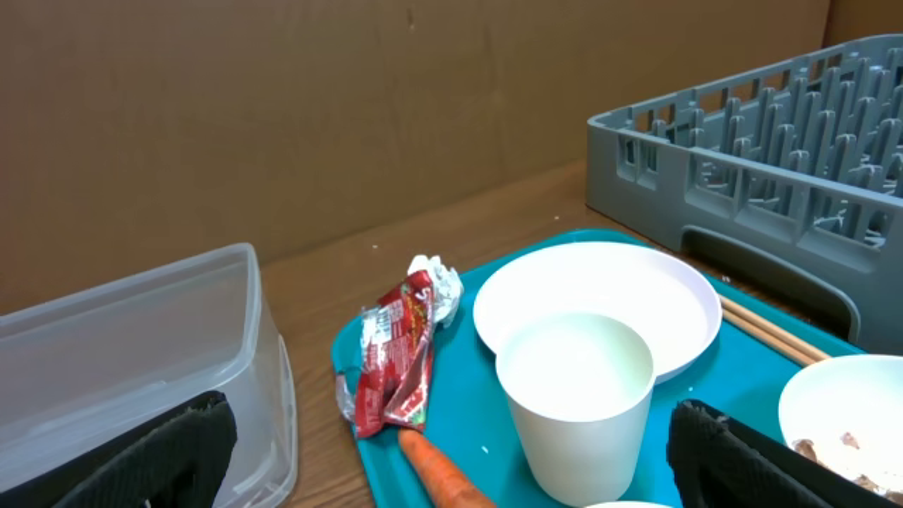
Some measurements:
Between saying the teal tray at (738, 376) is on the photo's right and saying it is on the photo's left, which is accurate, the second or the first? Answer: the first
At a constant speed, which of the red wrapper at (397, 337) or the orange carrot stick at (453, 480) would the camera reach later if heading straight for it? Answer: the red wrapper
